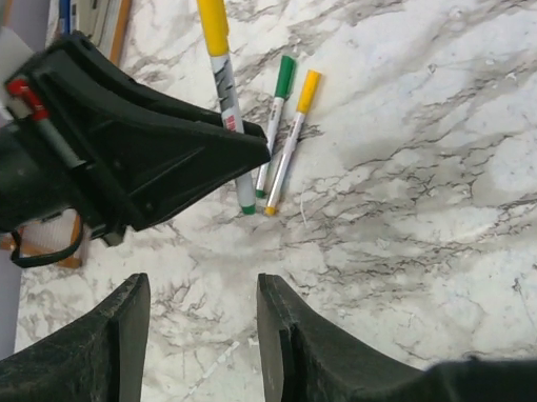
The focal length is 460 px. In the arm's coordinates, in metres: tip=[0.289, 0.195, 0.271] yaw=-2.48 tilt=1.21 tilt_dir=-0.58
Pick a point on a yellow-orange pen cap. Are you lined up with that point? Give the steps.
Yellow-orange pen cap: at (313, 76)
Where the gripper would land if lowered straight down: (439, 302)
Offset right in the image ≈ -0.084 m
Offset up in the image ≈ 0.210 m
Image right, in the arm's axes = (cos(yaw), sin(yaw)) = (cos(-2.48), sin(-2.48)) = (-0.789, -0.614)
Image up, in the arm's axes = (-sin(yaw), cos(yaw)) = (0.614, -0.789)
Move = offset right * image right + offset up * image up = -0.084 * (-0.789, -0.614) + 0.210 * (0.614, -0.789) = (0.195, -0.114) m
Goal = tip + move = (0.289, 0.195) + (0.195, -0.114) = (0.484, 0.081) m
Length of the move = sqrt(0.195^2 + (-0.114)^2) = 0.226 m
Lined up (within 0.02 m)? 0.226 >= 0.02, so no
